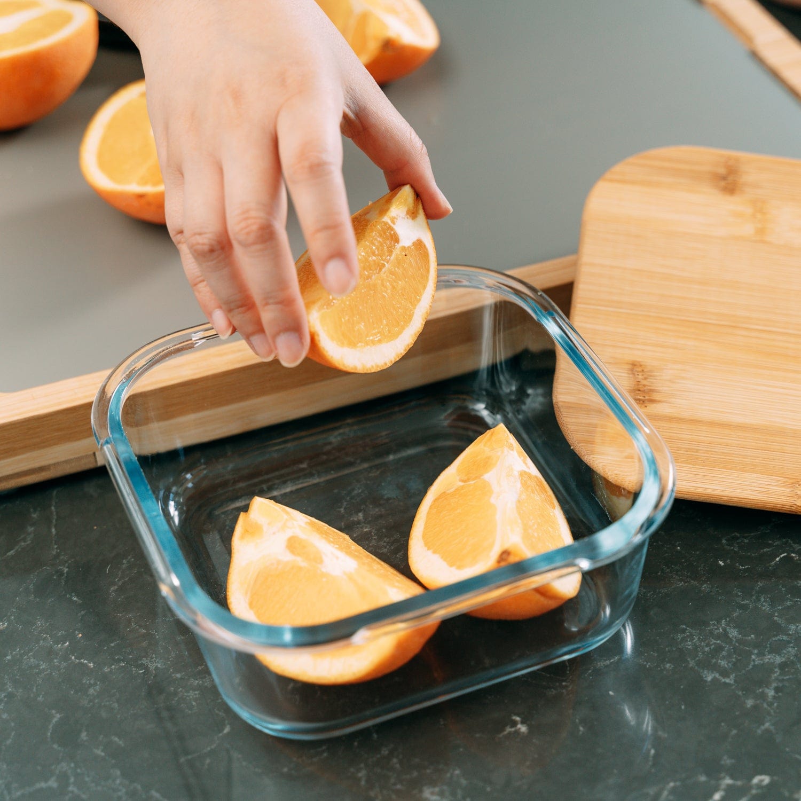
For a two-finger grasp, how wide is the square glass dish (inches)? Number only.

6.1

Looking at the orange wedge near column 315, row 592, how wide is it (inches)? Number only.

1.8

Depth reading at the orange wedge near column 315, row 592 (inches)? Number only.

16.8

